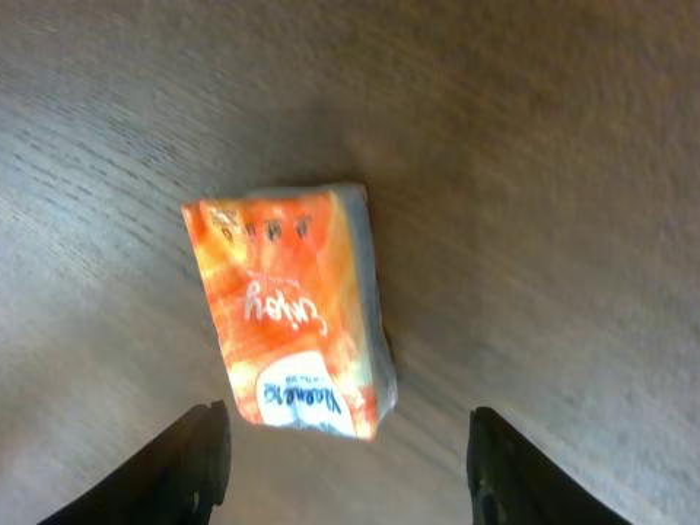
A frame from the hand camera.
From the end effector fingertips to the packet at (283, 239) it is 5cm.
